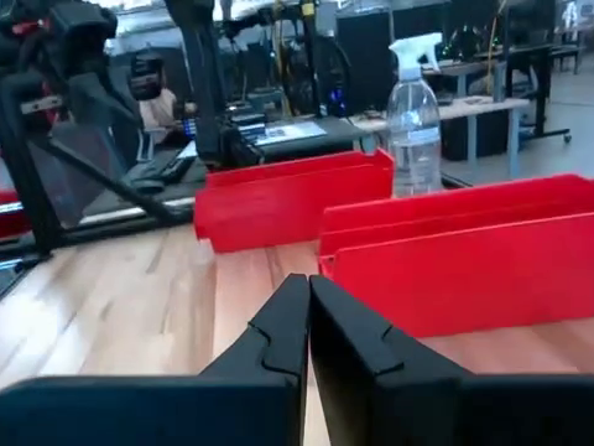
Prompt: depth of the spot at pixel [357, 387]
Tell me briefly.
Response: About 6.7 cm.

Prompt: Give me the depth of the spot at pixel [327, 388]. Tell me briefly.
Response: 8.4 cm or so.

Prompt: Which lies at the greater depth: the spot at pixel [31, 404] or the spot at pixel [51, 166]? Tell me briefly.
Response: The farther one is the spot at pixel [51, 166].

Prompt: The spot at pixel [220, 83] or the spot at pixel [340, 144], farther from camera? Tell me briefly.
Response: The spot at pixel [340, 144] is the more distant one.

